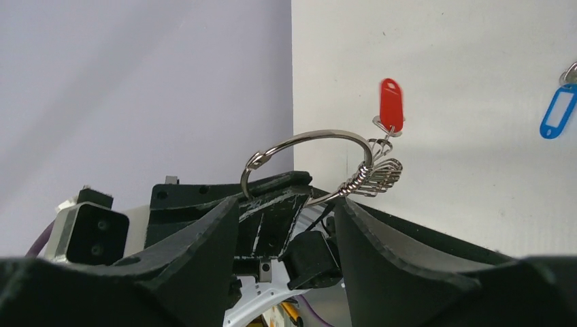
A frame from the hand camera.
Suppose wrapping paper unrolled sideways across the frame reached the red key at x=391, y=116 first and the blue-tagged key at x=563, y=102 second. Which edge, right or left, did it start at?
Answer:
left
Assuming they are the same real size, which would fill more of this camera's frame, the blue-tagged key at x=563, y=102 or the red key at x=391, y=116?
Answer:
the blue-tagged key
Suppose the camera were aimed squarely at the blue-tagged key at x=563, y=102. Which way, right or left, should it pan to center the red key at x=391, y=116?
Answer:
left
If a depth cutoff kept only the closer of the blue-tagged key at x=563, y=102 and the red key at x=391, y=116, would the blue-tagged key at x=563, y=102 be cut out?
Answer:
no
